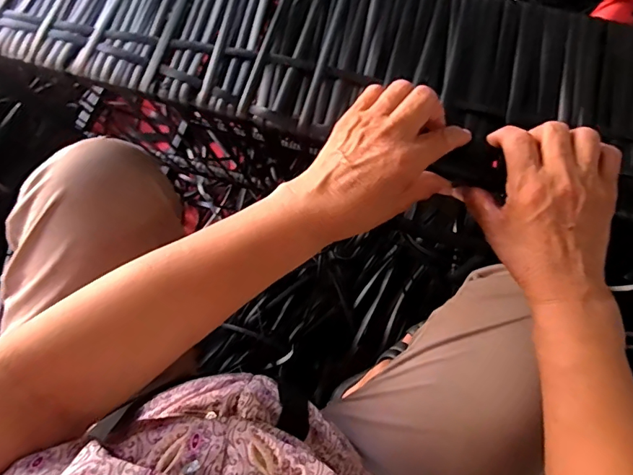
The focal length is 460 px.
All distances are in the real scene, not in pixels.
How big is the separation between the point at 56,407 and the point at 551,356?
323mm

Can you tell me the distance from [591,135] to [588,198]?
0.048 meters

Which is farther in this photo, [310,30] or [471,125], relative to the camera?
[310,30]

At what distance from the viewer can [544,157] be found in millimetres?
319

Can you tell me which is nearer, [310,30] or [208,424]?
[208,424]

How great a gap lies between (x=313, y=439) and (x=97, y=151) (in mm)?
328

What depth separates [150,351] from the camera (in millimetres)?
318

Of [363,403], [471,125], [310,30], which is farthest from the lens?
[363,403]

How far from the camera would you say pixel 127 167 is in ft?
1.488

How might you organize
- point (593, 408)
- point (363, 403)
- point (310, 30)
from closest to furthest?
point (593, 408)
point (310, 30)
point (363, 403)

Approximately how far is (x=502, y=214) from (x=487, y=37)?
0.172m

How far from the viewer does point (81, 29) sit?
0.443 metres

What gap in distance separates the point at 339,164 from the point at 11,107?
91.0 cm

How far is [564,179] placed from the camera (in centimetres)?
30.9

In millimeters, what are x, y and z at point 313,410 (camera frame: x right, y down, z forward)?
(-1, 157, 427)

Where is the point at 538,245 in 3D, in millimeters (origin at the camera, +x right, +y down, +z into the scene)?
(161, 6, 319)

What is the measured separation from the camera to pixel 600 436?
29.2 cm

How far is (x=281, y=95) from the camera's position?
0.401 metres

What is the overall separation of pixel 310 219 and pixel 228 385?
0.575ft

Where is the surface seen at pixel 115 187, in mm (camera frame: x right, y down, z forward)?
(-187, -49, 441)

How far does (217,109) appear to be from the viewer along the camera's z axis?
0.406 meters

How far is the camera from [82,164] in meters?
0.432
